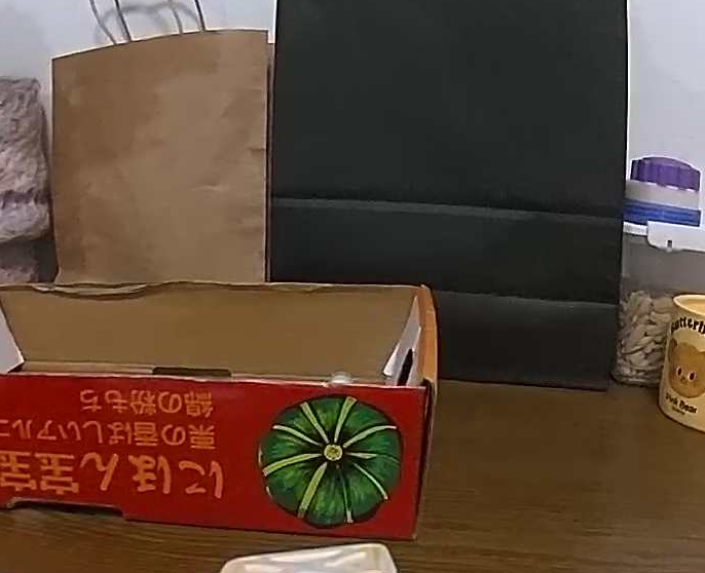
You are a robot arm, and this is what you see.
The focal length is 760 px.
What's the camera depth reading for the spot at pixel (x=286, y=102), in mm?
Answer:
549 mm
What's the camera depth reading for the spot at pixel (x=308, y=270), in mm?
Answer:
562 mm
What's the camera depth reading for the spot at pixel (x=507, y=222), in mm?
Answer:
535 mm
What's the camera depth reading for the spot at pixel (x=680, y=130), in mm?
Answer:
615 mm
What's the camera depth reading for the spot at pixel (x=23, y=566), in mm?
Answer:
281 mm
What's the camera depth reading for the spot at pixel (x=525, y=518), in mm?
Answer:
341 mm
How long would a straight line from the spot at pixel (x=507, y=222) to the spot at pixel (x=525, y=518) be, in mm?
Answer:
249 mm
